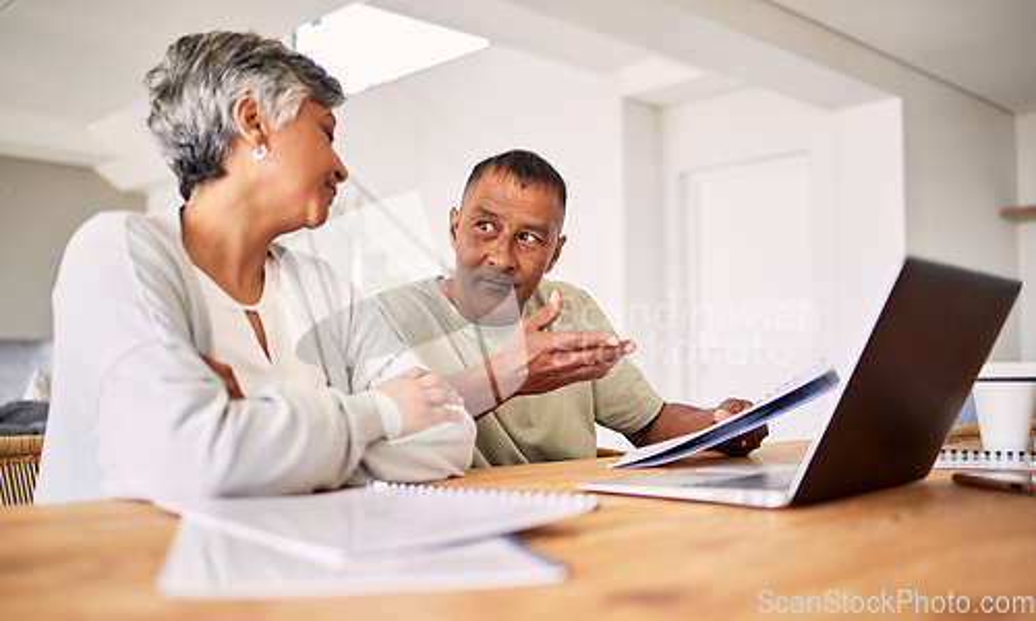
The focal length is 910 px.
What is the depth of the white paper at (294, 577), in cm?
43.1
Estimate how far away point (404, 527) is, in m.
0.541
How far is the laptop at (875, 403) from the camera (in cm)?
74.5
